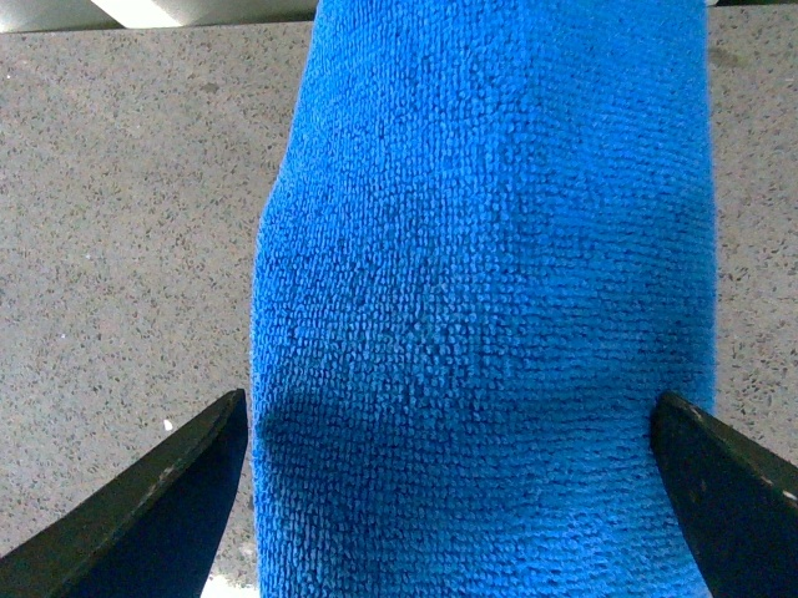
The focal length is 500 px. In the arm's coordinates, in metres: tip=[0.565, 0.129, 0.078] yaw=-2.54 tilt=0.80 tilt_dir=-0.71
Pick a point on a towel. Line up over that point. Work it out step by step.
Towel: at (486, 287)
Where the gripper would land: (442, 411)
Gap right in the image ≈ 0.011 m
Gap up in the image ≈ 0.021 m
Image right, in the arm's axes = (cos(yaw), sin(yaw)) = (cos(-2.54), sin(-2.54)) = (-0.824, -0.566)
Image up, in the arm's axes = (-sin(yaw), cos(yaw)) = (0.566, -0.824)
Move = gap right × image right + gap up × image up = 0.011 × (-0.824, -0.566) + 0.021 × (0.566, -0.824) = (0.003, -0.024) m
New position = tip + move = (0.565, 0.129) + (0.003, -0.024) = (0.568, 0.105) m
Distance to move = √(0.003² + (-0.024)²) = 0.024 m
Lined up before the move (within 0.02 m)? 0.024 ≥ 0.02, so no
